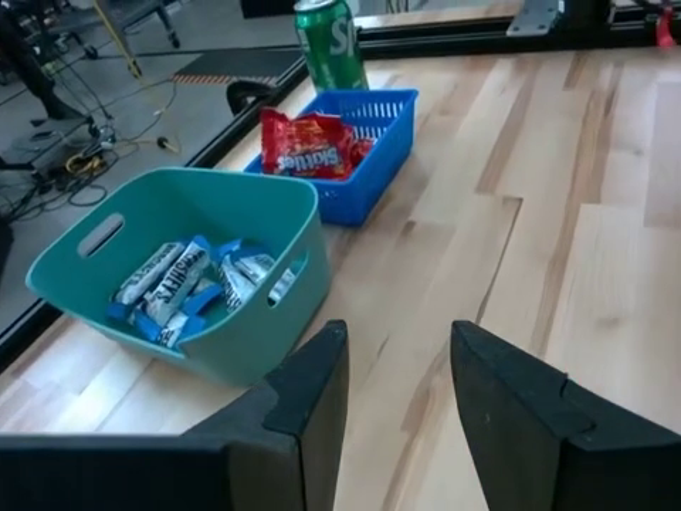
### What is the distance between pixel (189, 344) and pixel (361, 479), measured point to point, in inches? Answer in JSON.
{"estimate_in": 4.7}

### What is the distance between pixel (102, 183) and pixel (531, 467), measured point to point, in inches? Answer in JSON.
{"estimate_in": 115.7}

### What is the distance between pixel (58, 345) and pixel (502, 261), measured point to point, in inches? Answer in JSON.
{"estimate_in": 14.6}

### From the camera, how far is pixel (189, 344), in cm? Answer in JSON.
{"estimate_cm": 25.3}

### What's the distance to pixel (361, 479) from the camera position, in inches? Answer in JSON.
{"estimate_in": 9.8}

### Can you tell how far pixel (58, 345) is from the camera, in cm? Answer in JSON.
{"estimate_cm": 39.8}

